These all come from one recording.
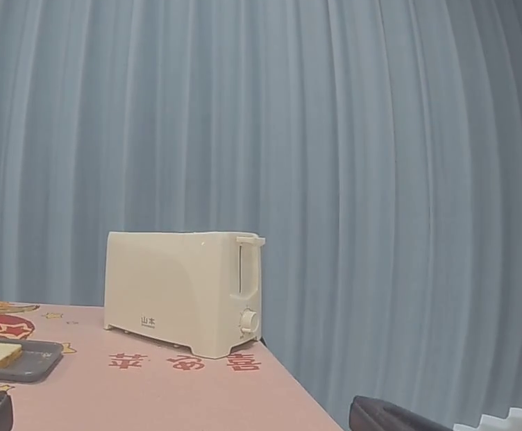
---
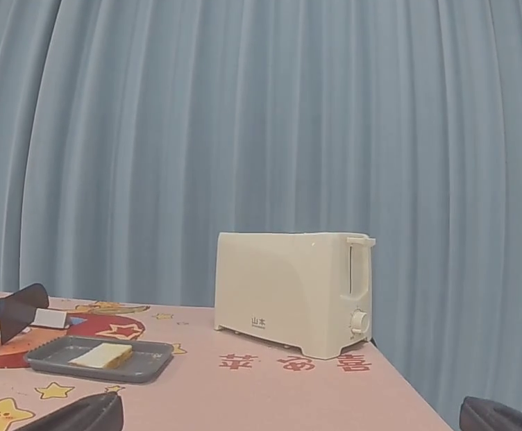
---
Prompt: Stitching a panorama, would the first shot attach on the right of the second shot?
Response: yes

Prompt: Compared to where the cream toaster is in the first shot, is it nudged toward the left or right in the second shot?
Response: right

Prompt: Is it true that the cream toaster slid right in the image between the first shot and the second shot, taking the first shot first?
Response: yes

